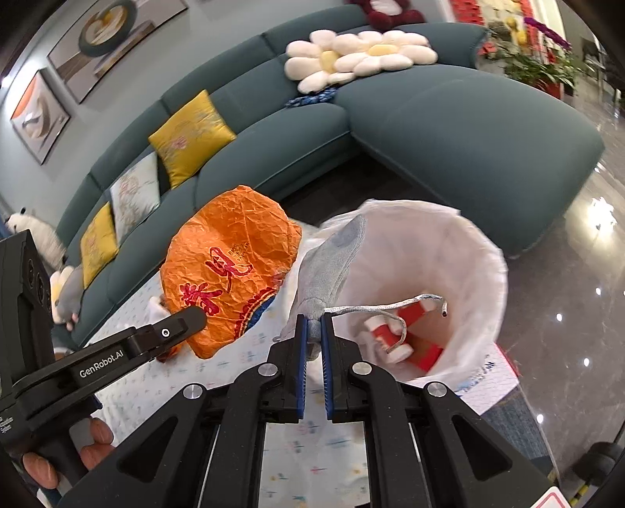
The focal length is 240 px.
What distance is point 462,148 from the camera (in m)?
0.404

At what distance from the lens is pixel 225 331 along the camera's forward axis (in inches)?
6.05

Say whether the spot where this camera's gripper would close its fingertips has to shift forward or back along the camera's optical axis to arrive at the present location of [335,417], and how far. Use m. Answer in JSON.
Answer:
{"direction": "back", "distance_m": 0.064}

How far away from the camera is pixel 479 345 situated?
0.165 metres

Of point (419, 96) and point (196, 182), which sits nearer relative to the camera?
point (419, 96)

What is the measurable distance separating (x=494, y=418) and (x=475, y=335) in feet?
1.579

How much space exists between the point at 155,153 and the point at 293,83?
0.873 m

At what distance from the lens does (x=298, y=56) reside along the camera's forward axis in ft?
3.142

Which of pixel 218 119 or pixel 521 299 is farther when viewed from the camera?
pixel 218 119

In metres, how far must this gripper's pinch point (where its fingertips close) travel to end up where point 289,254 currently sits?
0.061

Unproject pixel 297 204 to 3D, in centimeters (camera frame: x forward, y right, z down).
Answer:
(116.7, -8.1, -28.7)

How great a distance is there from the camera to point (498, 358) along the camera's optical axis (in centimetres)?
33.8

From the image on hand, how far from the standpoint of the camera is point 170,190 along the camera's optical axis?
3.526 feet

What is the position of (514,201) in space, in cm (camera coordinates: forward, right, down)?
(32.2, 36.8, -11.4)

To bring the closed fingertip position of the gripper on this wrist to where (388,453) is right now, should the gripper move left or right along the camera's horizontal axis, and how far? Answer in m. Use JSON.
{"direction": "right", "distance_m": 0.017}

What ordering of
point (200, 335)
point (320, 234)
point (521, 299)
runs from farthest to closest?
1. point (521, 299)
2. point (320, 234)
3. point (200, 335)

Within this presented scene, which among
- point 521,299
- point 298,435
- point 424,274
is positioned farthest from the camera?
point 521,299

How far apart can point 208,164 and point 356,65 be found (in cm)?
87.2

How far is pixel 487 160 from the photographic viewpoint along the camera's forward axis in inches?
14.21

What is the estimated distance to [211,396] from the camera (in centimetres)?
6.8

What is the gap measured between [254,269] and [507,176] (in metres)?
0.474

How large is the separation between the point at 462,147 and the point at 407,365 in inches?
17.73

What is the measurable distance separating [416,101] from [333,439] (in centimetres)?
80.8

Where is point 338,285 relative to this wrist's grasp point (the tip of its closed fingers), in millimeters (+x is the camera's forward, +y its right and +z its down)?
(3, 12, -24)

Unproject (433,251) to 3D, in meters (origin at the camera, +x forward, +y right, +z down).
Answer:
(0.331, 0.178, -0.017)

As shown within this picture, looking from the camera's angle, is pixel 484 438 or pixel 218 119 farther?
pixel 218 119

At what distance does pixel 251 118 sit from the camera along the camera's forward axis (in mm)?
1097
